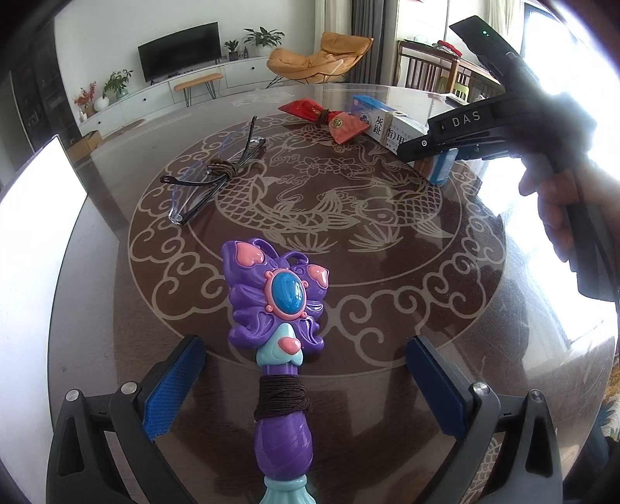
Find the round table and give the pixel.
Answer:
[523, 349]

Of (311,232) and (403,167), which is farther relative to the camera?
(403,167)

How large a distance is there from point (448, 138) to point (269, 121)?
23.8 centimetres

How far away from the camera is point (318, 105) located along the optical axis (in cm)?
24.6

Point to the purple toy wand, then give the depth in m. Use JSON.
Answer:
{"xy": [277, 310], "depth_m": 0.094}

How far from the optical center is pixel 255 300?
3.64 inches

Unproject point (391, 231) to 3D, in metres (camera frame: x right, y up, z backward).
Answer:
(0.061, 0.027, -0.158)

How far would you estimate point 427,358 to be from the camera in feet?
0.284

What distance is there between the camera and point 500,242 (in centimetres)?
15.6

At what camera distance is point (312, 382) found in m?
0.105

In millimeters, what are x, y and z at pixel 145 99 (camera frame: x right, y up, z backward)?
(-1680, 1799, -1609)

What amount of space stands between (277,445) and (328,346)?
5.7cm

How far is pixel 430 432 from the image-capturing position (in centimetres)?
8.6

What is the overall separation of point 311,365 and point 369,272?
64 mm

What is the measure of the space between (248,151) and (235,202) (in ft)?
0.276

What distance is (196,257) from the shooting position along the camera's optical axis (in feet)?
0.479

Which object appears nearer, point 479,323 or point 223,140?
point 479,323

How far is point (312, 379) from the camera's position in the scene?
0.347 ft

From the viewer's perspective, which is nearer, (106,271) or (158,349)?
(158,349)
